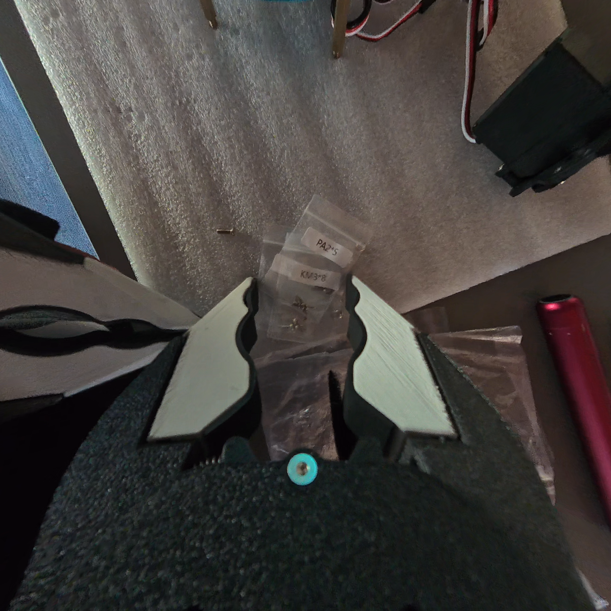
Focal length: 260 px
### Could you check which is nearer to the camera, the spot at pixel (12, 281) or the grey foam sheet @ (231, 132)?
The spot at pixel (12, 281).

### Please compare the red metal cylinder @ (575, 380) and the black servo @ (545, 132) and say which is nearer to the camera.
The black servo.

### So how far is the black servo @ (545, 132) from the spot at pixel (118, 39) (inches)? Roughly is fine.
9 in.

### Is the spot at pixel (604, 68) farther from the camera than the larger crinkled plastic bag @ (479, 363), or is it the other way around?
The larger crinkled plastic bag @ (479, 363).

### Say whether the loose brass screw @ (226, 231) is located less than 10 in from the camera that shot this. Answer yes or no.
Yes.

### Let me check the distance from the red metal cylinder @ (575, 380) to the larger crinkled plastic bag @ (479, 363). (in inches) Roughly is fine.
2 in.

### Checking: how far is the spot at pixel (118, 39) from my camera right now (inches)? Roughly is fine.
6 in.

